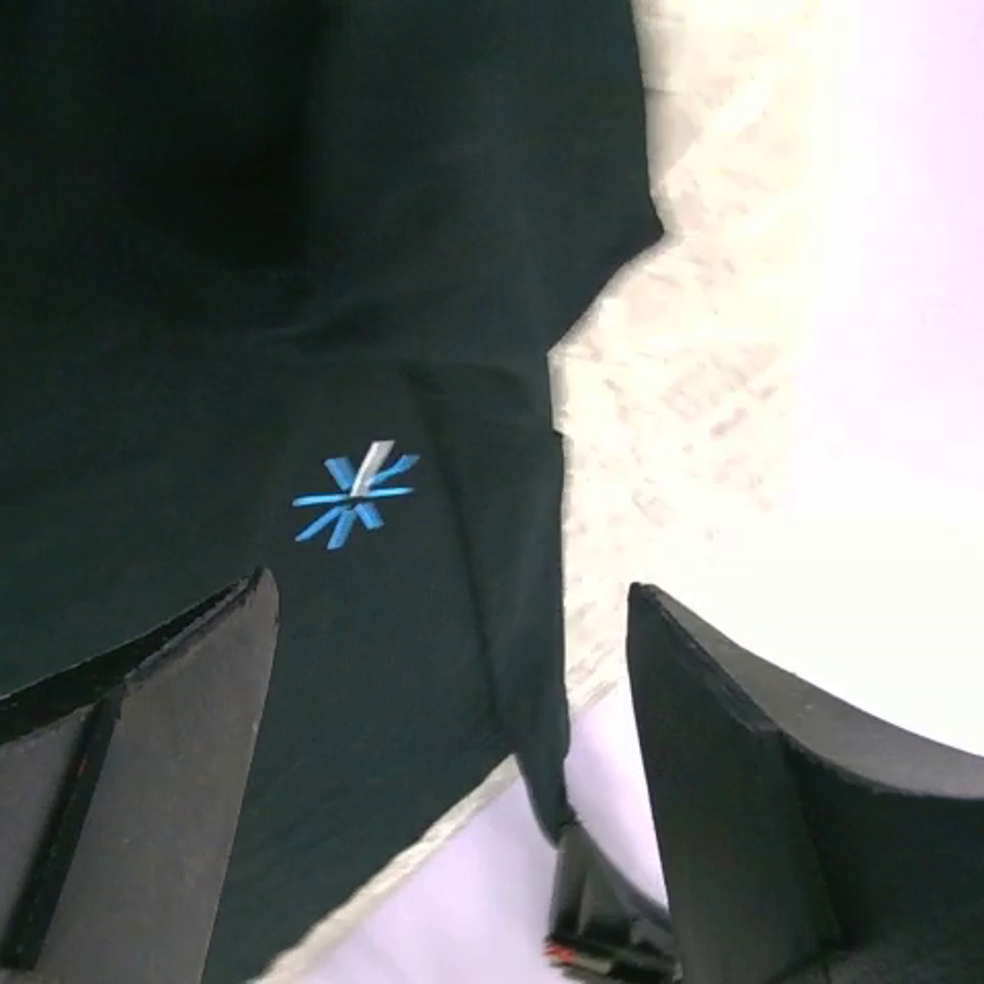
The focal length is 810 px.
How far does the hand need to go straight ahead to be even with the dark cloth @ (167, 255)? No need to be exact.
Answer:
9 cm
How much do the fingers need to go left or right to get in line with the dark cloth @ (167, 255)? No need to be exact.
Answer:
7 cm to the left
